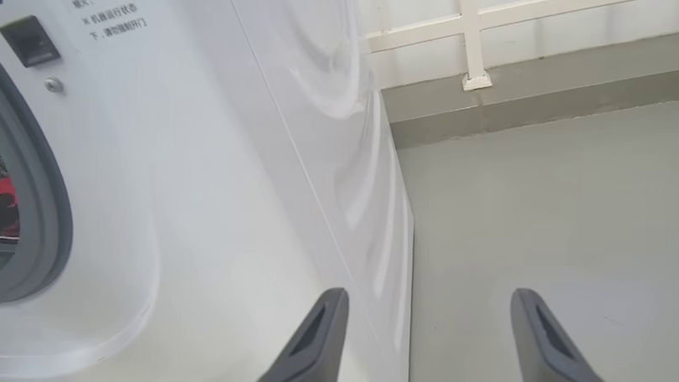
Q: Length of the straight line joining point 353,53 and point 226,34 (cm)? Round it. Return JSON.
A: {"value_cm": 27}
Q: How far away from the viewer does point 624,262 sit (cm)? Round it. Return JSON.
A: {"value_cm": 49}
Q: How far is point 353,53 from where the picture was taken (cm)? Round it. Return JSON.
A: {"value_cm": 47}
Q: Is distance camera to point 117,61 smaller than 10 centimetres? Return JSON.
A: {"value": false}
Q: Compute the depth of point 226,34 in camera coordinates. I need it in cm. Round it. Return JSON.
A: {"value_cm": 22}
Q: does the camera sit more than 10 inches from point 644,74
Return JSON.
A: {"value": true}
